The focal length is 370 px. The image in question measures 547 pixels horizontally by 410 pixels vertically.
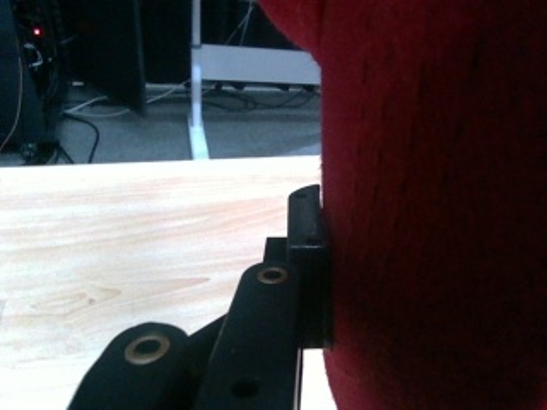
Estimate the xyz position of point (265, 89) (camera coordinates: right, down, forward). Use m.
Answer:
(-0.042, -0.678, 2.186)

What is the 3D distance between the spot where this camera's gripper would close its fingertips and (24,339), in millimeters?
261

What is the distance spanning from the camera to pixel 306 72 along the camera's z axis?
166.5cm

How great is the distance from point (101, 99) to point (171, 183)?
1.632 m

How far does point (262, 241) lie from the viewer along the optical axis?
373 mm

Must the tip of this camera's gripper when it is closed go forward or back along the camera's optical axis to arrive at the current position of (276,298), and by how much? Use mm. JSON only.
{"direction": "back", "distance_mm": 46}

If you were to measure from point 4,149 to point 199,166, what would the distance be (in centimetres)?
125.6

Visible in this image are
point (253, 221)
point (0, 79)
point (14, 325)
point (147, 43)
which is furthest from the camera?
point (147, 43)

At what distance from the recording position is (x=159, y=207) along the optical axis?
15.57 inches

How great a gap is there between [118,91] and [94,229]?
141.4cm

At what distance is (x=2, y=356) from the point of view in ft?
0.847

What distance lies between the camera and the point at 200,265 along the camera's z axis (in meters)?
0.339

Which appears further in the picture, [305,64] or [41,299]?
[305,64]

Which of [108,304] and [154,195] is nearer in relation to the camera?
[108,304]

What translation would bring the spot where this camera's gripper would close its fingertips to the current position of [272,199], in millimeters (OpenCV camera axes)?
(-17, -14, 316)

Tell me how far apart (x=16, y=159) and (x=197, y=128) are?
661 millimetres

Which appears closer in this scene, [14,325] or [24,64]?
[14,325]

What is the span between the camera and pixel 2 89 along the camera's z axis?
1250mm

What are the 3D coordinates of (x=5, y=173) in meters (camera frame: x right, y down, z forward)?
(-0.281, -0.033, 0.407)

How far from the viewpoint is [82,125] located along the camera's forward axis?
1.619 meters

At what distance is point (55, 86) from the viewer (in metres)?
1.580

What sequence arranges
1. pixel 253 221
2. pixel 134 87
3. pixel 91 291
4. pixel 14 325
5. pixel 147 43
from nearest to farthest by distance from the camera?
pixel 14 325 < pixel 91 291 < pixel 253 221 < pixel 134 87 < pixel 147 43

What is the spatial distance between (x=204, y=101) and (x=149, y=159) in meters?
0.594

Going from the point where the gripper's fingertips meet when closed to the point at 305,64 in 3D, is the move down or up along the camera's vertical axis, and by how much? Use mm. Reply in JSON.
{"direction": "up", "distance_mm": 633}

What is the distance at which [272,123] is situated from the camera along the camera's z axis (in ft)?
6.072

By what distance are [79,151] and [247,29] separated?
2.957 feet

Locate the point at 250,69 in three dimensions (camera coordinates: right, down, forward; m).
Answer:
(-0.097, -0.583, 1.600)
